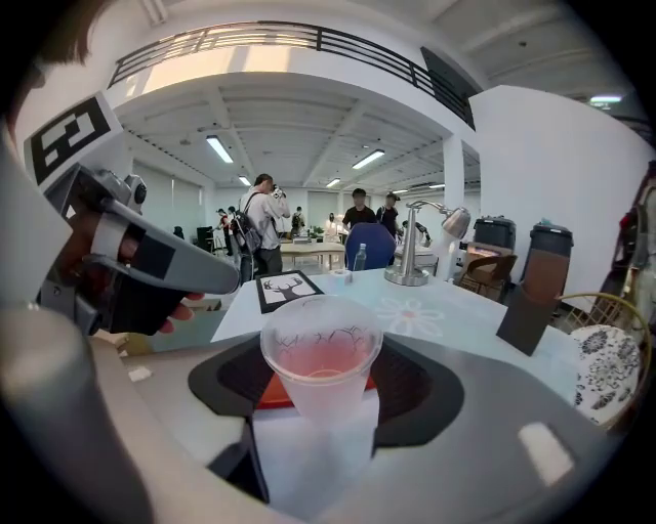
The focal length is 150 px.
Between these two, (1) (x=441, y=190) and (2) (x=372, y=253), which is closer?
(2) (x=372, y=253)

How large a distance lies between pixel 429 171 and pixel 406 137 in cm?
191.0

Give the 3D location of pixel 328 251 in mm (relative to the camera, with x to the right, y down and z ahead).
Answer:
(29, -93, 2112)

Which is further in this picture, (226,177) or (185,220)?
(226,177)

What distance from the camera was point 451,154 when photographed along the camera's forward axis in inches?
66.17

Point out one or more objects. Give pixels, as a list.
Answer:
- cup (320, 361)

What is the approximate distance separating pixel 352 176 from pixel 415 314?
209.19 inches

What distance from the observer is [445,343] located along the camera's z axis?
0.633ft

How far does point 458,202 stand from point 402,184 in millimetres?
3515

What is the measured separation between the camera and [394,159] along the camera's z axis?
3355 millimetres

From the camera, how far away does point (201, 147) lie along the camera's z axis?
7.831ft

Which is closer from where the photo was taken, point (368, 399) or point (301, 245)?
point (368, 399)

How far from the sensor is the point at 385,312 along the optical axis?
0.976 feet

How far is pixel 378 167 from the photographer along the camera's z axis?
12.872ft

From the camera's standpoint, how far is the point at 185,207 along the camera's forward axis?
378.5 cm

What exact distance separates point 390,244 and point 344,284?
0.927 meters

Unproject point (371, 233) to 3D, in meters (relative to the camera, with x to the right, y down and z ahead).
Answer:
(0.375, -0.201, 1.251)

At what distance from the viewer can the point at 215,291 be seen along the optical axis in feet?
0.302
